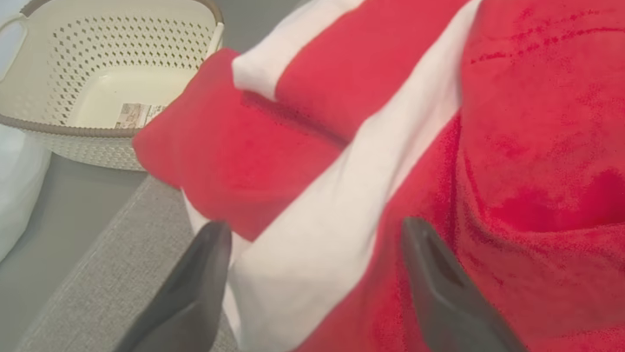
Would you say the surface at [470, 268] lies more than 200 millimetres from where the camera is?
a) No
b) Yes

a) No

How far from the camera would you say the surface at [445, 296] is?
a) 76 millimetres
b) 25 millimetres
c) 37 millimetres
d) 53 millimetres

a) 76 millimetres

Compute the depth of the surface at [23, 195] in camera coordinates.
a) 598 millimetres
b) 1028 millimetres

a) 598 millimetres

camera to the surface at [308, 231] distance pls
a) 62 millimetres
b) 96 millimetres

b) 96 millimetres

